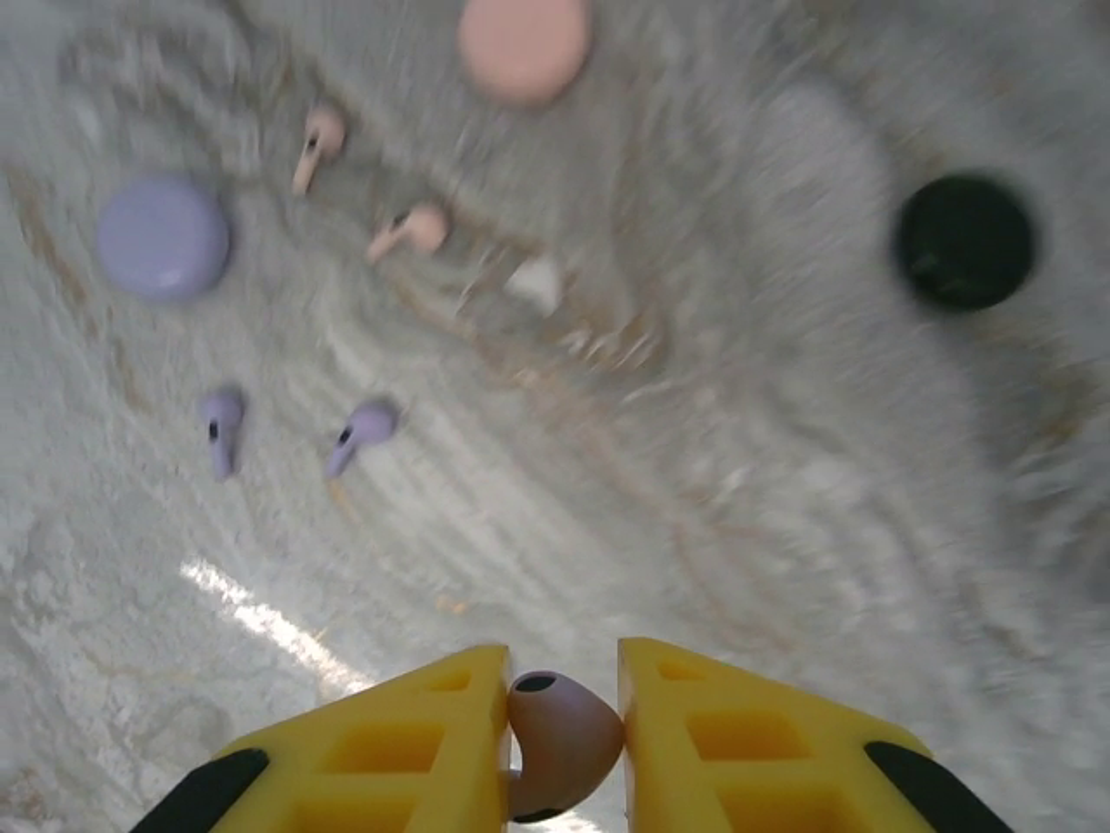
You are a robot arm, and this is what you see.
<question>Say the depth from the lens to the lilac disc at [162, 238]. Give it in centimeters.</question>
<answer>~25.4 cm.</answer>
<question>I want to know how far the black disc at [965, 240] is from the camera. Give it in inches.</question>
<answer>~9.2 in.</answer>
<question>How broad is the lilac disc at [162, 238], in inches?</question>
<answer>~1.9 in.</answer>
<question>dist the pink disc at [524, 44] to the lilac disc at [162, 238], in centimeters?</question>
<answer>~15.5 cm.</answer>
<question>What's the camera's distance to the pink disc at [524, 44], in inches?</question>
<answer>~9.8 in.</answer>
